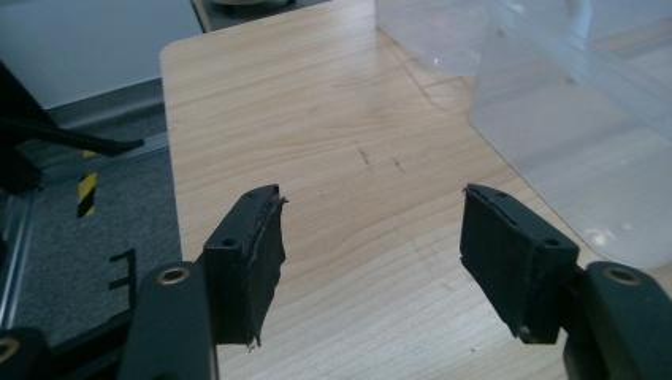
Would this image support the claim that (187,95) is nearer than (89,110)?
Yes

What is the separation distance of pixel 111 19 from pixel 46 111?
0.41 meters

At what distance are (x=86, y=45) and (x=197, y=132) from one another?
1.15 m

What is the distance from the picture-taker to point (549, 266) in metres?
0.07

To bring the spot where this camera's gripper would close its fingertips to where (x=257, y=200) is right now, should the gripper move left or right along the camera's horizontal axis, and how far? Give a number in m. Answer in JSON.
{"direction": "left", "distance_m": 0.031}

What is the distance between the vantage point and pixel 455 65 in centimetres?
33.5

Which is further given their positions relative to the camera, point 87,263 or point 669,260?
point 87,263

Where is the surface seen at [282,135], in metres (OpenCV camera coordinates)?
(-0.045, -0.047, 0.299)

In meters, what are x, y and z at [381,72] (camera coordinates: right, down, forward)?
(0.047, -0.119, 0.347)

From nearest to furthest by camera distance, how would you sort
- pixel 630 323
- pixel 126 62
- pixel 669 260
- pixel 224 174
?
pixel 630 323, pixel 669 260, pixel 224 174, pixel 126 62

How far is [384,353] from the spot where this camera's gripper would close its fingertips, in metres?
0.11

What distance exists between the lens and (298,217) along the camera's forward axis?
24.3 cm

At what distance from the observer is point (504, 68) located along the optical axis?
0.23 metres

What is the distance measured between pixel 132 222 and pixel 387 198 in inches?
35.58

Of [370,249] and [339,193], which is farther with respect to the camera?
[339,193]

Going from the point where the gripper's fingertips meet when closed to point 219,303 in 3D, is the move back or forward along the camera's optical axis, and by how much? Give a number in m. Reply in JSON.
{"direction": "back", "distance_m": 0.041}

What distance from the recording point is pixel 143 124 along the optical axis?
1181 mm

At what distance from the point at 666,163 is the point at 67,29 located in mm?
1444

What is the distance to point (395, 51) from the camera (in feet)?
1.21

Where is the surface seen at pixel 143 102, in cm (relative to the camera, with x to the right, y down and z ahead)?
(-68.9, -31.5, 123.0)

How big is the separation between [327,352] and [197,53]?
1.203 feet

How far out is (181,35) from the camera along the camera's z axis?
123.0 centimetres

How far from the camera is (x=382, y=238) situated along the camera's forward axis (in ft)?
0.74

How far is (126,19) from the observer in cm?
112.7

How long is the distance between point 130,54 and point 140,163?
0.43 m

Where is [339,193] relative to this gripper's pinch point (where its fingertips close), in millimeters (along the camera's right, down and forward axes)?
(-7, -3, 141)

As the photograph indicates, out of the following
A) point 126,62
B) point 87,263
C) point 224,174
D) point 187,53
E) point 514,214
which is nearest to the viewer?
point 514,214
